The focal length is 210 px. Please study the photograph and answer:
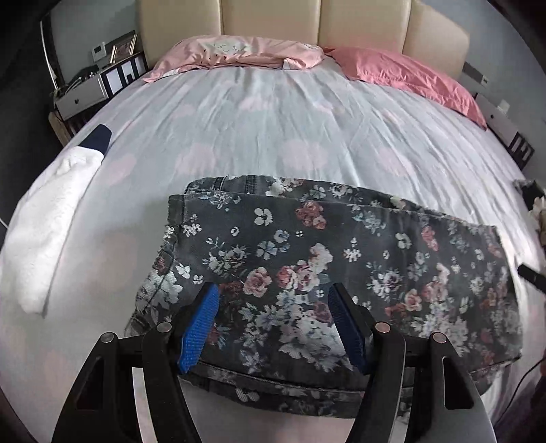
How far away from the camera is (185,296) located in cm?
13.8

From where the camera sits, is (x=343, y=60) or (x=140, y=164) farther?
(x=343, y=60)

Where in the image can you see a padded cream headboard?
[300, 24]

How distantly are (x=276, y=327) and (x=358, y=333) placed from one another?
8.3 cm

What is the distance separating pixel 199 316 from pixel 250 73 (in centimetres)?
65.6

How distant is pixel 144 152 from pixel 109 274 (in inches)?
8.58

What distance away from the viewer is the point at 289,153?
0.278 m

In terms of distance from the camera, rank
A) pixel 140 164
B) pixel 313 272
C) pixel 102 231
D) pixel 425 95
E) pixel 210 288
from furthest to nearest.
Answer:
pixel 425 95 → pixel 140 164 → pixel 102 231 → pixel 313 272 → pixel 210 288

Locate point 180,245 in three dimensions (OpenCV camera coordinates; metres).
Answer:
(-0.073, 0.012, 0.154)

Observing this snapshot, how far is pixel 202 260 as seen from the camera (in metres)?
0.157

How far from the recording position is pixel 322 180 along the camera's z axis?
0.251 meters

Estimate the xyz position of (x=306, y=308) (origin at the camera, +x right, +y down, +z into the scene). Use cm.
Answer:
(2.5, 5.8, 14.7)

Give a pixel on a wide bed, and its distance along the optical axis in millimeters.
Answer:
(273, 129), 312 millimeters

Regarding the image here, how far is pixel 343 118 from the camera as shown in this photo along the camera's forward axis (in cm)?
34.2

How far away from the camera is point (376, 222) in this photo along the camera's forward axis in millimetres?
186

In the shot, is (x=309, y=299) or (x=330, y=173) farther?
(x=330, y=173)

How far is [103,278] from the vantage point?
6.92 inches

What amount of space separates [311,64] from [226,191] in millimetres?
657

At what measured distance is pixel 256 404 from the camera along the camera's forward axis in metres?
0.108
